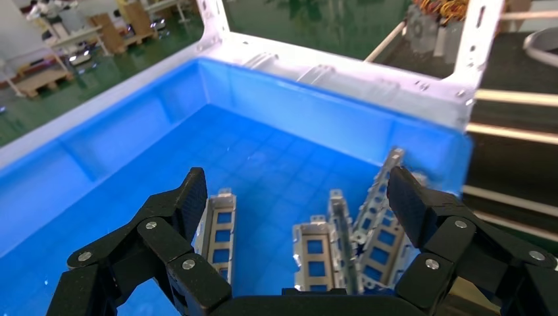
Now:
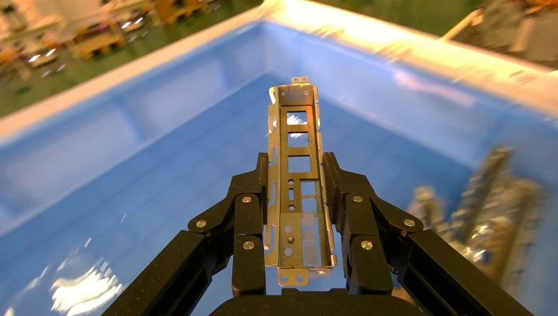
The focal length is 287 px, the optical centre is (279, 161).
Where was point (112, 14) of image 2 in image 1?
[57, 49]
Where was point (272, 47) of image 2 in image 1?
[209, 81]
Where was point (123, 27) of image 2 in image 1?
[71, 60]
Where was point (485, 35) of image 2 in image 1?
[412, 44]
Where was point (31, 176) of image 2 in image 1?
out of view
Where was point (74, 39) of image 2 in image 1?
[12, 79]
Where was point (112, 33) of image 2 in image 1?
[59, 68]
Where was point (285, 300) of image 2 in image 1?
on the gripper
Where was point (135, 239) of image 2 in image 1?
hidden
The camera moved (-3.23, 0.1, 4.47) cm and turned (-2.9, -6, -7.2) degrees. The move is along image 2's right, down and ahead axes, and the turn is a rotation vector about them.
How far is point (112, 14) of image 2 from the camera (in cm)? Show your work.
Match in image 1: (57, 49)
Lens distortion: small
Corrected for the turn = (57, 49) rotated by (2.9, 6, 7.2) degrees = (113, 16)
Shift in y = 16 - 14 = 2 px, too small to triangulate
Depth by eye ≈ 310.6 cm
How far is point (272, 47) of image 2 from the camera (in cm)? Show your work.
Match in image 1: (209, 81)
Lens distortion: small
Corrected for the turn = (209, 81) rotated by (2.9, 6, 7.2) degrees = (251, 60)
Shift in x = 251 - 272 = -21 px
Pixels from centre = 251 - 279 = -28 px
Depth = (focal length · move right - pixels from centre · move ahead) / shift = (287 · (-3.23) - (-28) · 4.47) / (-21) = (-927.01 - (-125.16)) / (-21) = -801.85 / (-21) = 38.2 cm
